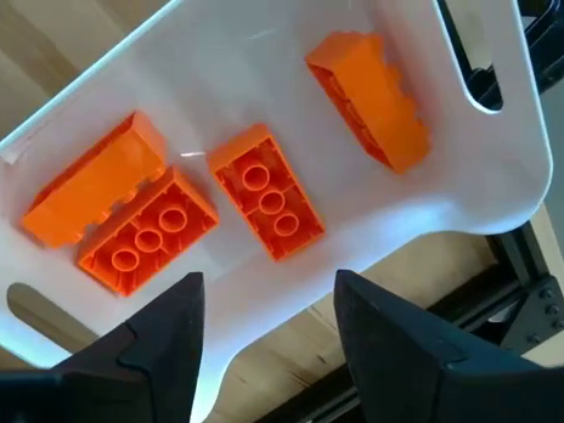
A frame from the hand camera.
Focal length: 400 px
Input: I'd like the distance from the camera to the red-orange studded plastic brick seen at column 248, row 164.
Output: 18.3 cm.
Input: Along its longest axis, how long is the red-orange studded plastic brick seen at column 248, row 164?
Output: 6.6 cm.
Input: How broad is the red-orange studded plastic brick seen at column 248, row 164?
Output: 3.2 cm.
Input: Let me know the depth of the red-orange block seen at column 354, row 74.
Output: 16.2 cm.
